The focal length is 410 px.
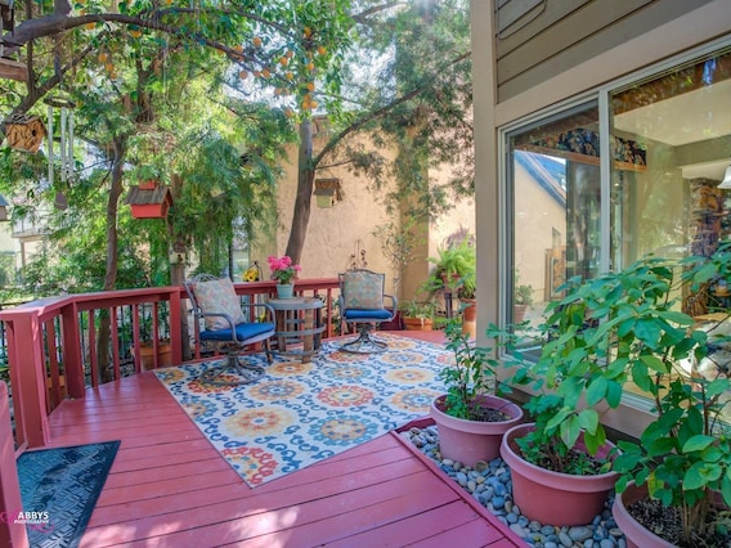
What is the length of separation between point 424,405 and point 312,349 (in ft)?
5.77

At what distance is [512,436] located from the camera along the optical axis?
211 cm

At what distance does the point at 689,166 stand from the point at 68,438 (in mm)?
4123

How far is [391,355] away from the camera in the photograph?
474 cm

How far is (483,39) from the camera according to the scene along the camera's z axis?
283 centimetres

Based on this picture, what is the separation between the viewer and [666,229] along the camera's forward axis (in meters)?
2.16

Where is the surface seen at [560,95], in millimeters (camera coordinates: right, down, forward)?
(1098, -1001, 2259)

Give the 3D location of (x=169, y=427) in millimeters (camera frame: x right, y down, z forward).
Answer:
(-1349, 1062, 2896)

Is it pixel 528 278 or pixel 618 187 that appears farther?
pixel 528 278

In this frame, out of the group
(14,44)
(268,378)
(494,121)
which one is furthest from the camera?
(268,378)

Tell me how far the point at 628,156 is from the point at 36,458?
3.77m

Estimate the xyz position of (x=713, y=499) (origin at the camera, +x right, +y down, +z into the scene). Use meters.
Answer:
(1.35, 0.87, 1.53)

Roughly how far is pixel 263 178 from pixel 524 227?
3.44 metres

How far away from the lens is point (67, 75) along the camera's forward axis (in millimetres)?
3880

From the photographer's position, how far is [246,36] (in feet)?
10.8

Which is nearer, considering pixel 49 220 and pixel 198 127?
pixel 198 127

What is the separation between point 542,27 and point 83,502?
3.50 meters

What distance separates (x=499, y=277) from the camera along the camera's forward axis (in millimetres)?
2743

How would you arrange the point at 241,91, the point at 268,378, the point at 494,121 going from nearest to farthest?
the point at 494,121 → the point at 268,378 → the point at 241,91

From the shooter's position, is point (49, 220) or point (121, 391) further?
point (49, 220)

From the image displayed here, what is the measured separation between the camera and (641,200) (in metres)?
2.24

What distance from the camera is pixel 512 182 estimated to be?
2.71 meters

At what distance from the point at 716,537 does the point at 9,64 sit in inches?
135
